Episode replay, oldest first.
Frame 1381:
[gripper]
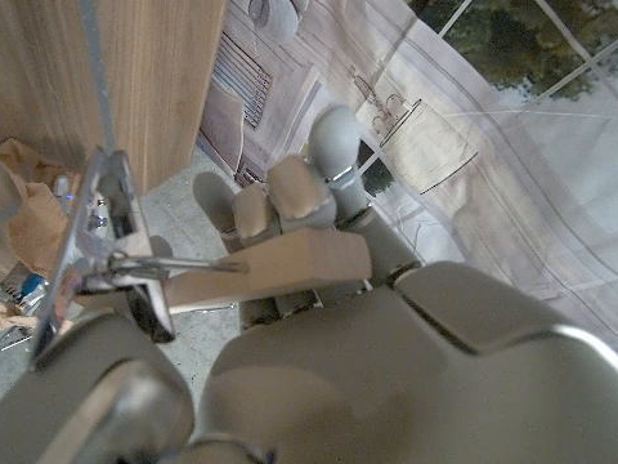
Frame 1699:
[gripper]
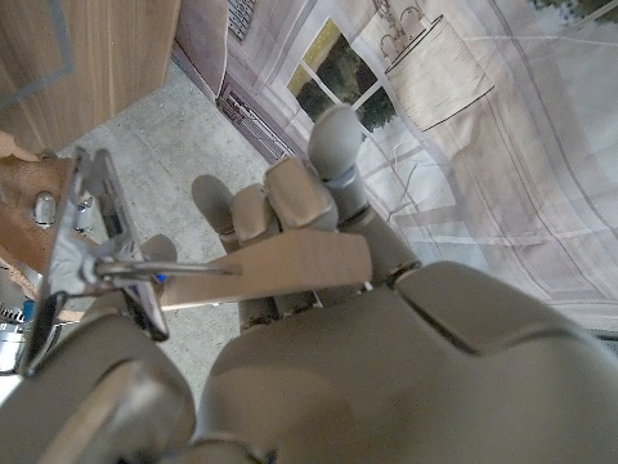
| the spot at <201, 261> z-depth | 28.6in |
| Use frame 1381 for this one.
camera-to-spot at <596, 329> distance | 18.0in |
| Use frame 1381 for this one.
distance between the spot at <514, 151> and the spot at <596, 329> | 10.3in |
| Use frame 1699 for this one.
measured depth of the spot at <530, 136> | 15.7in |
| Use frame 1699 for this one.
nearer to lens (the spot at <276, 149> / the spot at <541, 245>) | The spot at <541, 245> |
